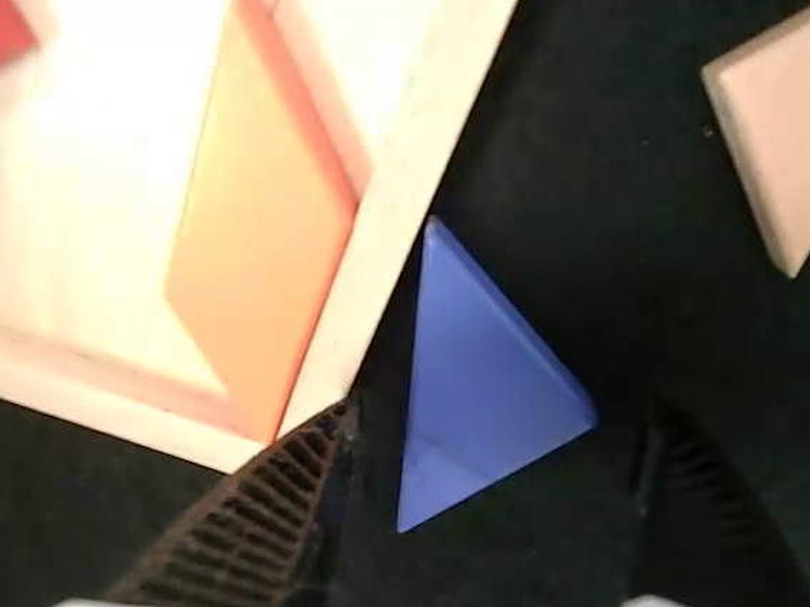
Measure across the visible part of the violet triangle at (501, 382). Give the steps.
Real size ~ 3.3 cm
Endpoints: (412, 375), (584, 390)
Apparent size = sqrt((584 - 412)**2 + (390 - 375)**2) = 173 px
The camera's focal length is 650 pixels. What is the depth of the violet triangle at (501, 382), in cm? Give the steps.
Distance = focal length * real size / apparent size = 650 * 3.3 / 173 = 12.4 cm
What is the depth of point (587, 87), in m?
0.098
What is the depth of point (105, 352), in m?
0.122
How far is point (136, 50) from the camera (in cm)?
9.7
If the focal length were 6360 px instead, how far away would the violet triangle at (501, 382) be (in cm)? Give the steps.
Distance = focal length * real size / apparent size = 6360 * 3.3 / 173 = 121.3 cm
